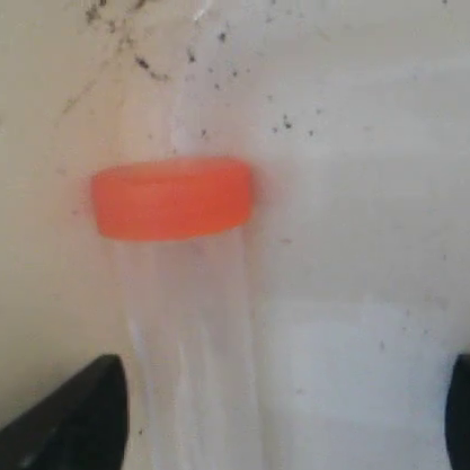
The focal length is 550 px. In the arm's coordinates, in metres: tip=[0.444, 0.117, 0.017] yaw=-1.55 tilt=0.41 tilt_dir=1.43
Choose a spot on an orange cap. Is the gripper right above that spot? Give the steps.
Orange cap: at (171, 198)
Going straight down, the gripper lands at: (305, 374)
Gap right in the image ≈ -0.019 m
Gap up in the image ≈ 0.043 m
Image right, in the arm's axes = (cos(yaw), sin(yaw)) = (cos(-1.55), sin(-1.55)) = (0.021, -1.000)
Image up, in the arm's axes = (-sin(yaw), cos(yaw)) = (1.000, 0.021)
Move = gap right · image right + gap up · image up = -0.019 · (0.021, -1.000) + 0.043 · (1.000, 0.021) = (0.043, 0.020) m
Target = tip + move = (0.444, 0.117) + (0.043, 0.020) = (0.487, 0.137) m
Length of the move = √(0.043² + 0.020²) = 0.047 m
Lined up (within 0.02 m)? 0.047 ≥ 0.02, so no
